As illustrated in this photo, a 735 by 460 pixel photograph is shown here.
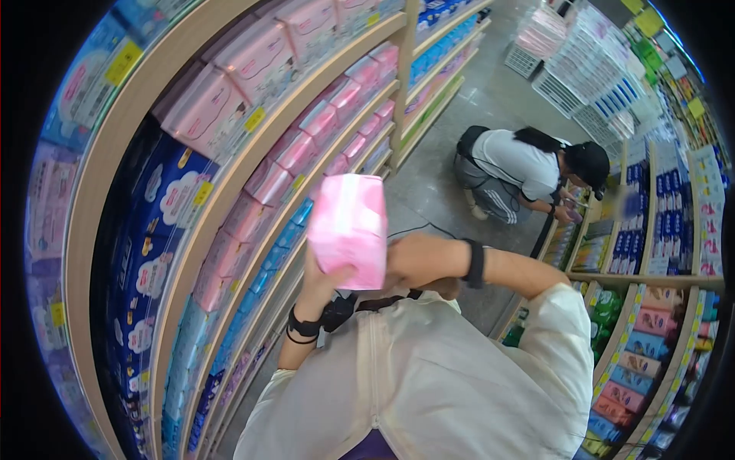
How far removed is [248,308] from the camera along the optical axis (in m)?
0.678

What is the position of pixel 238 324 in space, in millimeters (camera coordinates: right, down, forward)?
(-501, 283, 664)

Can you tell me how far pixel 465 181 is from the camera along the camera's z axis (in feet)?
4.332

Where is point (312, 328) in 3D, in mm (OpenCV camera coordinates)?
(-107, 131, 330)

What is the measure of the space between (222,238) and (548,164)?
1195 millimetres

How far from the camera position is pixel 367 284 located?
27.0 centimetres

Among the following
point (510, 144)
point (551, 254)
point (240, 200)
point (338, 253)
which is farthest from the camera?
point (551, 254)

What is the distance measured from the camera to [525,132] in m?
0.925

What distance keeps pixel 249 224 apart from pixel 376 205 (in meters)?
0.357

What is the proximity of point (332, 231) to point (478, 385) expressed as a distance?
0.193 meters

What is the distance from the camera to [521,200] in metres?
1.048

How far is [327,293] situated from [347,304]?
0.109 meters

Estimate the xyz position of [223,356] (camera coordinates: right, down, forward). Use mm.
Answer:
(-621, 444, 681)

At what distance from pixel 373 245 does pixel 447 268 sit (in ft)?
0.474

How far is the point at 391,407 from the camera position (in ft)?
0.560

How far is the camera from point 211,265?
0.433 meters

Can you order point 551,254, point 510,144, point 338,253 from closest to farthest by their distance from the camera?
1. point 338,253
2. point 510,144
3. point 551,254

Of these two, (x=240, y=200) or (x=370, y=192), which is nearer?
(x=370, y=192)

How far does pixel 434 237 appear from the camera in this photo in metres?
0.335

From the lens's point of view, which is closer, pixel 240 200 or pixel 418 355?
pixel 418 355

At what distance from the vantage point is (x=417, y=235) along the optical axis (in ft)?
1.161

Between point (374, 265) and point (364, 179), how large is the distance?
0.297 feet

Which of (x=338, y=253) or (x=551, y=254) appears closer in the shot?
(x=338, y=253)
